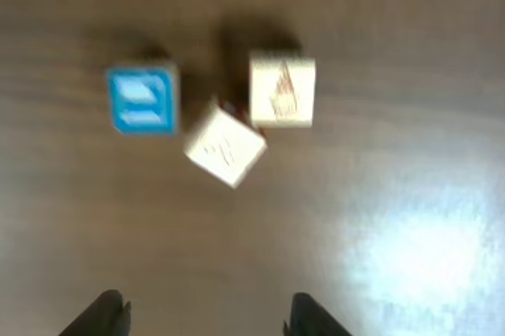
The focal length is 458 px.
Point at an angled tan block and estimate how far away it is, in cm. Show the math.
Position in the image: (222, 146)
Edges: (197, 126), (251, 166)
Size in the image = √((251 - 197)² + (166 - 126)²) = 67 px
Actual size ≈ 3.5 cm
Depth = focal length × actual size / size in the image = 458 × 3.5 / 67 = 23.9 cm
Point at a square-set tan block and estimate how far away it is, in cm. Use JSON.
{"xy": [282, 90], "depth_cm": 22.5}
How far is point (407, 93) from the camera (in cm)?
25.4
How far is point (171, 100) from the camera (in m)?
0.227
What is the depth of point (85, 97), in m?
0.264
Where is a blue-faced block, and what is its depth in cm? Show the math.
Position in the image: (141, 101)
Edges: (140, 66), (146, 135)
Size in the image = √((146 - 140)² + (135 - 66)²) = 69 px
Actual size ≈ 3.5 cm
Depth = focal length × actual size / size in the image = 458 × 3.5 / 69 = 23.2 cm
